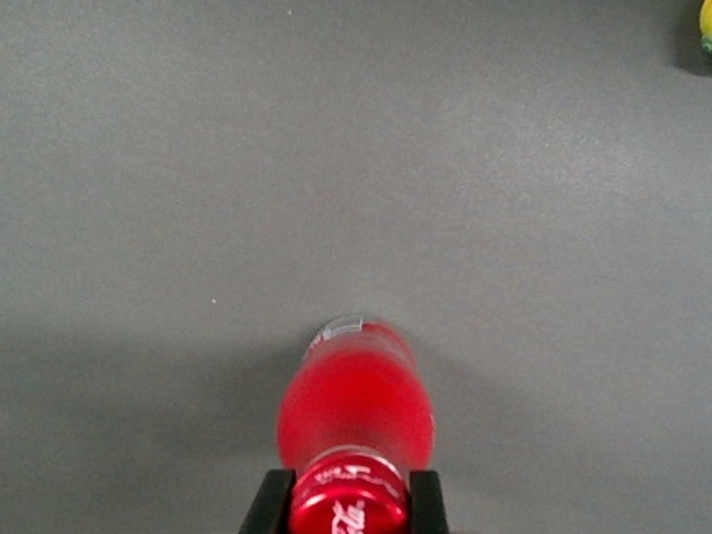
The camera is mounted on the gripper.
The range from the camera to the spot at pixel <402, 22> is 30.6cm.
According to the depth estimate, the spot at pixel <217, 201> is 30.9cm from the camera.
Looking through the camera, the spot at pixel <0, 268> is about 30.9cm away.
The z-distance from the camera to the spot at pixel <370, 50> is 30.7cm.
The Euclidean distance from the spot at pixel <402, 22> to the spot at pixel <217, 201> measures 12.3cm.
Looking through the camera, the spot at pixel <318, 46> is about 30.6cm away.
